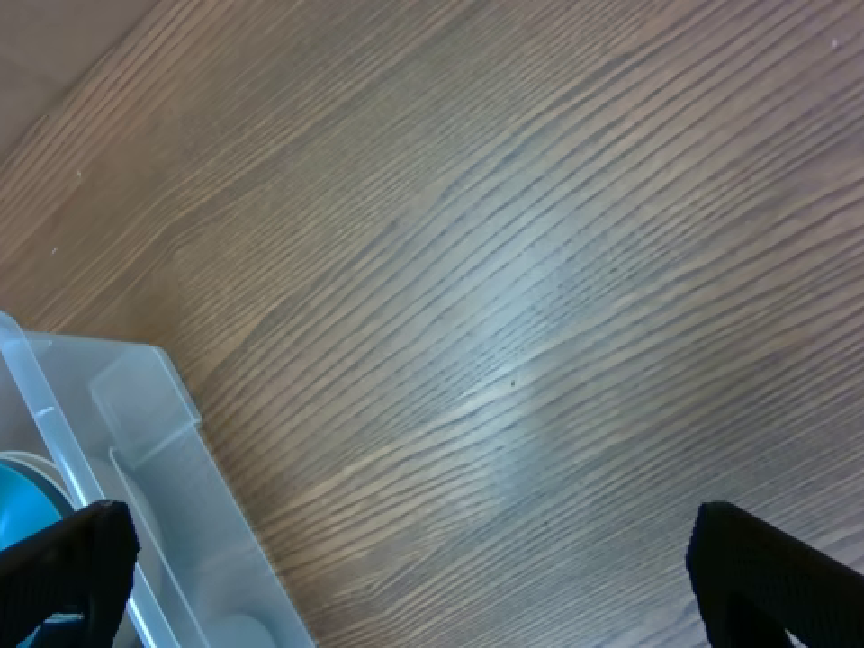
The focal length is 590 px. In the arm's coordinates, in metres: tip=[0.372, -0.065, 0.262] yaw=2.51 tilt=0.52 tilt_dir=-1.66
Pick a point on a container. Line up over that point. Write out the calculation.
Container: at (62, 396)
Where the gripper would land: (530, 384)
Error right in the picture ≈ -0.238 m
Error up in the picture ≈ -0.005 m
Picture right, in the arm's axes = (cos(yaw), sin(yaw)) = (cos(2.51), sin(2.51)) = (-0.807, 0.590)
Picture up, in the arm's axes = (-sin(yaw), cos(yaw)) = (-0.590, -0.807)
Move = error right × picture right + error up × picture up = -0.238 × (-0.807, 0.590) + (-0.005) × (-0.590, -0.807) = (0.195, -0.136) m
Target = tip + move = (0.372, -0.065) + (0.195, -0.136) = (0.567, -0.201) m
Distance to move = √(0.195² + (-0.136)²) = 0.238 m
Already lined up (within 0.02 m)? 0.238 ≥ 0.02, so no
